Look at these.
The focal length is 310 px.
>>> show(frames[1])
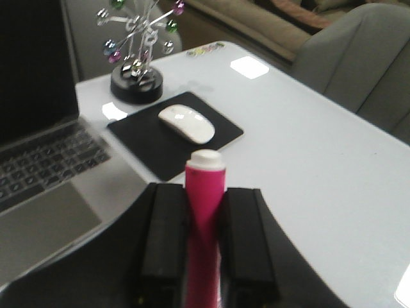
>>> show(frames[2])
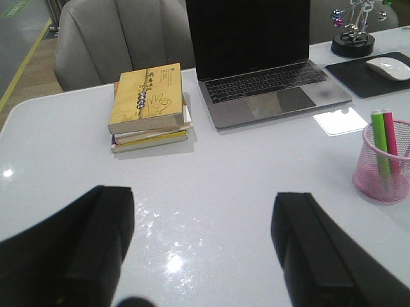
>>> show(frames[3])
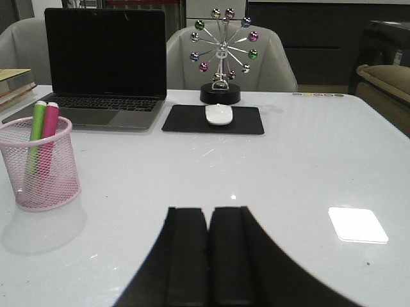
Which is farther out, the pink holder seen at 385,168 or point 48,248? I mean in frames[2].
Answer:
The pink holder seen at 385,168 sits farther back.
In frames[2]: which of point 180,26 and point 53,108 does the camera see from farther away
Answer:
Point 180,26 is deeper.
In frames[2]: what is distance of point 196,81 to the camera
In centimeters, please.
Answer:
Estimated at 82.1 centimeters.
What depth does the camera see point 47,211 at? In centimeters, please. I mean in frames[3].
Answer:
Its depth is about 40.5 centimeters.
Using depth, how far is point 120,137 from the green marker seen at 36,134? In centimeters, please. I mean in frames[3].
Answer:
Approximately 20.0 centimeters.
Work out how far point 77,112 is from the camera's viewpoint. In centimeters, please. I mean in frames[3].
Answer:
That's 70.0 centimeters.
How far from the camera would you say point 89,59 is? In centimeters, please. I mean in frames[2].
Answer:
Close to 103.5 centimeters.
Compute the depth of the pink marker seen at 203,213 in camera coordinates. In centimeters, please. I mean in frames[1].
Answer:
10.8 centimeters or so.
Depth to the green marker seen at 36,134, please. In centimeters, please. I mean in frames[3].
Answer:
The depth is 41.8 centimeters.
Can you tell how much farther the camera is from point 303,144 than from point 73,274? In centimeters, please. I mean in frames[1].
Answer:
by 55.6 centimeters
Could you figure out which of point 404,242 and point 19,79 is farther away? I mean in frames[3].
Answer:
Point 19,79 sits farther back.
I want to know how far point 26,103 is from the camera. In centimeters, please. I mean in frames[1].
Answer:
47.7 centimeters, roughly.
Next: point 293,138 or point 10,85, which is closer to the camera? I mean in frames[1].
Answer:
That's point 10,85.
